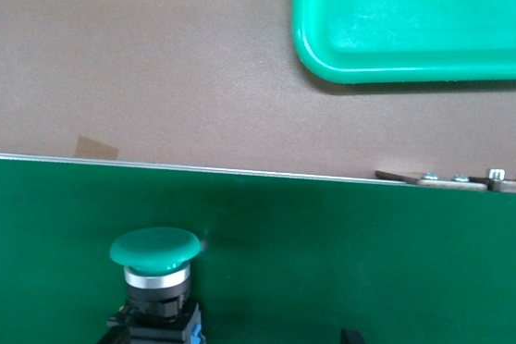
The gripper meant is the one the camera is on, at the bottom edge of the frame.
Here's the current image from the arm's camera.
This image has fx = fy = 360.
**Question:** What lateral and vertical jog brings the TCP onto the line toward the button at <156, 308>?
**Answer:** Left: 3.6 cm and up: 1.6 cm

